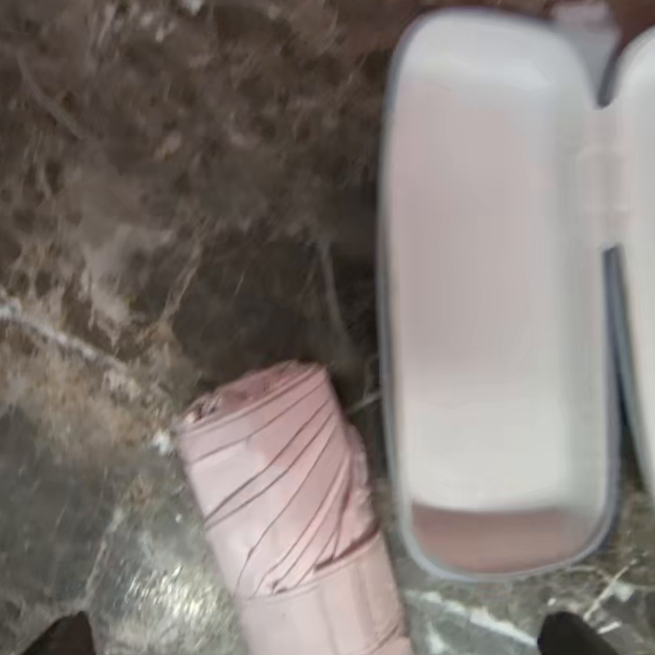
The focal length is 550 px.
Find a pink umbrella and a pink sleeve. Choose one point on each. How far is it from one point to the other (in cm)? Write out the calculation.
Pink umbrella: at (298, 555), depth ~ 16.7 cm
Pink sleeve: at (329, 604), depth ~ 16.6 cm
Gap in the image plane ~ 1.6 cm
Depth gap = 16.7 - 16.6 = 0.1 cm
Distance = sqrt(gap in the image plane**2 + depth gap**2) = sqrt(1.6**2 + 0.1**2) = 1.6 cm
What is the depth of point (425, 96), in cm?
20.1
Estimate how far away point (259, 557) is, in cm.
16.8
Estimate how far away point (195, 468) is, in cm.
17.1
